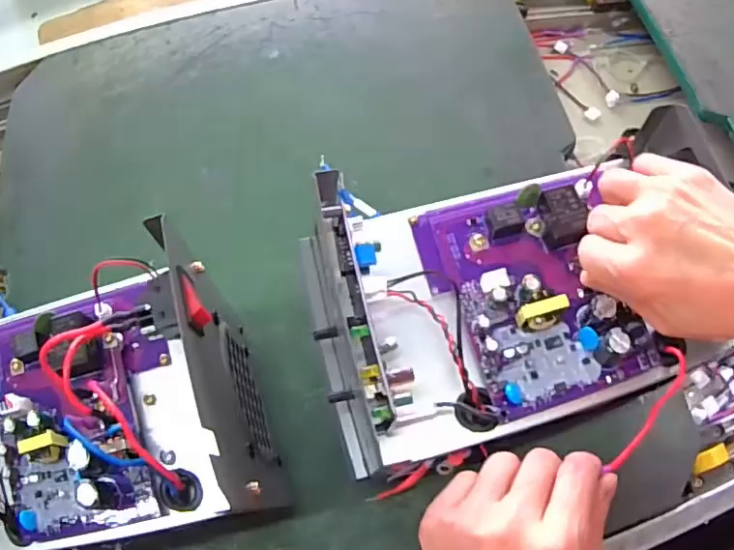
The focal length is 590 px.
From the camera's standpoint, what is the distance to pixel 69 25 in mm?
613

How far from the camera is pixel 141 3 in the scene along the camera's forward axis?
0.62 m

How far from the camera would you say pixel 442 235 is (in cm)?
34.6

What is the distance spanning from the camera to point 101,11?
24.49 inches

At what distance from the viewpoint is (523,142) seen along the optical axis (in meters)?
0.53

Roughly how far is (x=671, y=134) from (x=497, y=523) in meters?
0.25

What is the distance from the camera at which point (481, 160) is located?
20.48 inches

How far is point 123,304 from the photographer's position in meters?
0.34

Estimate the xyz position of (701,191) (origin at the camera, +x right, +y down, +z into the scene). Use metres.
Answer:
(0.156, -0.038, 0.245)

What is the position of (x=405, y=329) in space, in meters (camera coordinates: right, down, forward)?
(0.022, 0.032, 0.349)

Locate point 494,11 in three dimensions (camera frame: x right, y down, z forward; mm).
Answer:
(130, -286, 585)

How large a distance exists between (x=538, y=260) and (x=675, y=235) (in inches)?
3.92

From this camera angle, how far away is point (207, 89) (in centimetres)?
55.9

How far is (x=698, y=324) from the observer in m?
0.24
